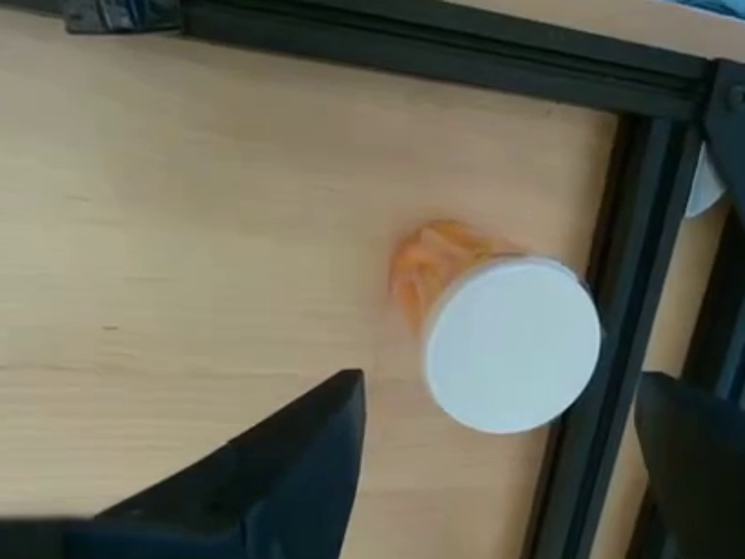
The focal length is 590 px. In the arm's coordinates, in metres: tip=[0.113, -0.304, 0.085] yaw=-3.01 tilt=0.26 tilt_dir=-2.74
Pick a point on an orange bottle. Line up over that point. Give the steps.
Orange bottle: pixel (503, 332)
Spot straight below the gripper: (458, 342)
Offset right in the image ≈ 0.011 m
Offset up in the image ≈ 0.002 m
Image right, in the arm's axes = (cos(yaw), sin(yaw)) = (cos(-3.01), sin(-3.01)) = (-0.991, -0.131)
Image up, in the arm's axes = (-sin(yaw), cos(yaw)) = (0.131, -0.991)
Move = offset right × image right + offset up × image up = 0.011 × (-0.991, -0.131) + 0.002 × (0.131, -0.991) = (-0.011, -0.003) m
Goal = tip + move = (0.113, -0.304) + (-0.011, -0.003) = (0.102, -0.307) m
Length of the move = √((-0.011)² + (-0.003)²) = 0.011 m
Lined up already (within 0.02 m)? 0.011 < 0.02, so yes
